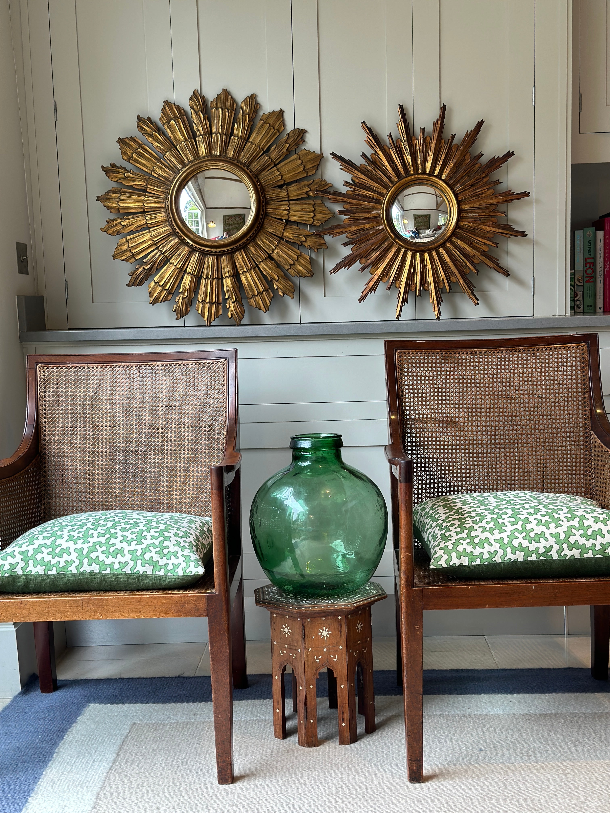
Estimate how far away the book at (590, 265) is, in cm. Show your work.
Edges: (589, 227), (589, 313)
True span ≈ 31.4 cm
Apparent span = 313 − 227 = 86 px
Focal length ≈ 680 px
Depth = focal length × true span ÷ apparent span = 680 × 31.4 ÷ 86 = 248.3 cm
